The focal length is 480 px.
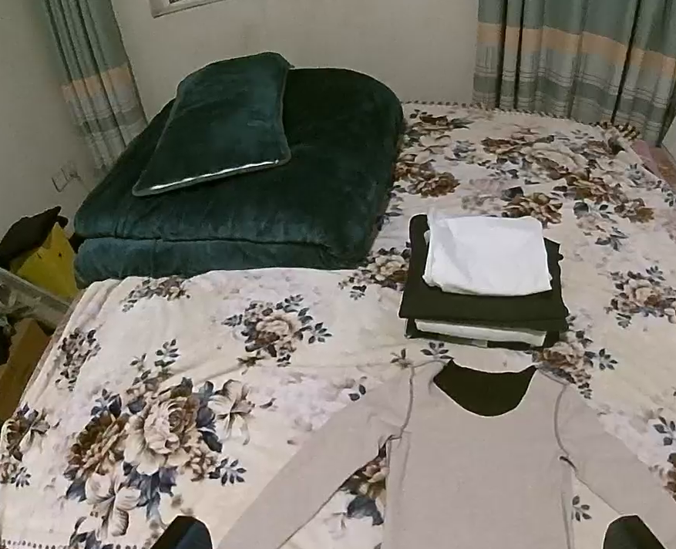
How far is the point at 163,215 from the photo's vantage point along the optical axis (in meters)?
1.158

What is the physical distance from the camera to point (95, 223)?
3.960 ft

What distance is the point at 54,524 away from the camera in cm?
70.5

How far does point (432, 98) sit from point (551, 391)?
58.56 inches

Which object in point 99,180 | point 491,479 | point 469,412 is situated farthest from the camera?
point 99,180

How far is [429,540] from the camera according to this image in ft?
2.070

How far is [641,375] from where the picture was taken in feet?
2.589

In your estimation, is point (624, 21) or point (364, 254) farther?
point (624, 21)

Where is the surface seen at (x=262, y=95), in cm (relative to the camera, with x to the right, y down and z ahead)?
(-23.1, -53.2, 131.8)

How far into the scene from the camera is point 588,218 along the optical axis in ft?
3.763

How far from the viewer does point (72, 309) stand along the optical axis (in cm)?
116.0

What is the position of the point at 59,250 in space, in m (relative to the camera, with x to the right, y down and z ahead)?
(-1.164, -0.157, 1.741)

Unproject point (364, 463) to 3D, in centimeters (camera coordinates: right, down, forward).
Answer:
(4.0, 31.5, 74.9)

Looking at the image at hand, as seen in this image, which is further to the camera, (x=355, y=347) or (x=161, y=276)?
(x=161, y=276)

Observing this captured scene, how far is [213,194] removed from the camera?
1157 mm

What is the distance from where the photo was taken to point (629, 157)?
54.59 inches

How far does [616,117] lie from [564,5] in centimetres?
54.1

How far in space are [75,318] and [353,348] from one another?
75.9 cm

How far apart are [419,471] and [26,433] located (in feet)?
2.888

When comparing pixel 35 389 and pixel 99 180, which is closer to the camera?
pixel 35 389

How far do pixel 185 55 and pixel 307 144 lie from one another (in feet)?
3.892

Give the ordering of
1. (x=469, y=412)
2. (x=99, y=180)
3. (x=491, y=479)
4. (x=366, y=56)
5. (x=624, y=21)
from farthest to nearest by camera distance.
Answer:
1. (x=99, y=180)
2. (x=366, y=56)
3. (x=624, y=21)
4. (x=469, y=412)
5. (x=491, y=479)

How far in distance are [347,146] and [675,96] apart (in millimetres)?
1411
